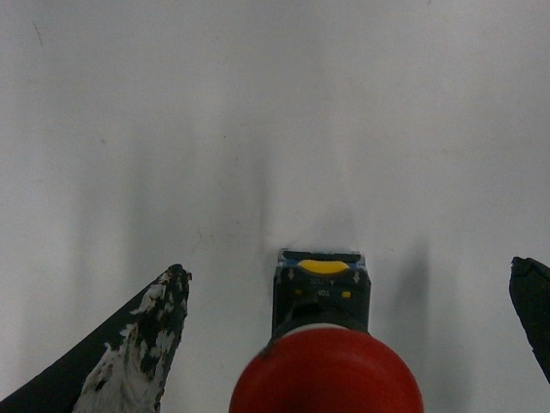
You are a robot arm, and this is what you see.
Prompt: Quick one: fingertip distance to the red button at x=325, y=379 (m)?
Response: About 0.033 meters.

